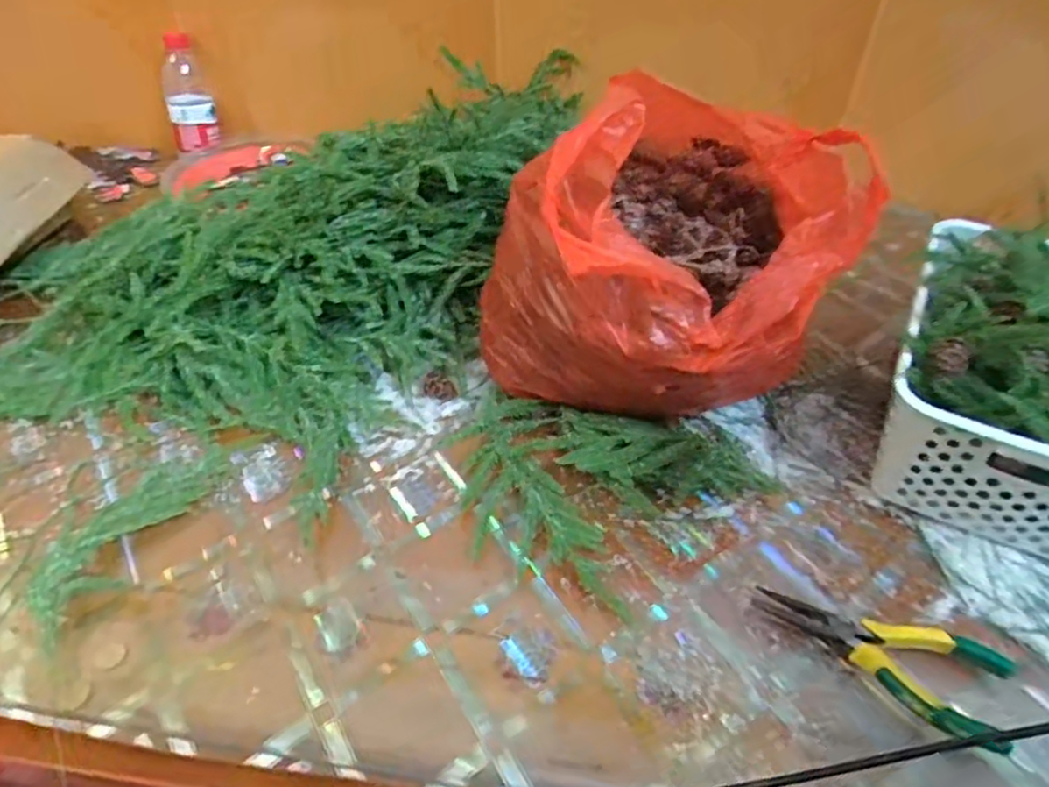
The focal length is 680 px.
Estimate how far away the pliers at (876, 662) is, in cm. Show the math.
Edge pixels: (756, 587), (994, 731)
Actual size across the view ≈ 18.7 cm
Apparent size = sqrt((994 - 756)^2 + (731 - 587)^2) = 278 px
Distance from the camera = focal length * actual size / apparent size = 680 * 18.7 / 278 = 45.7 cm
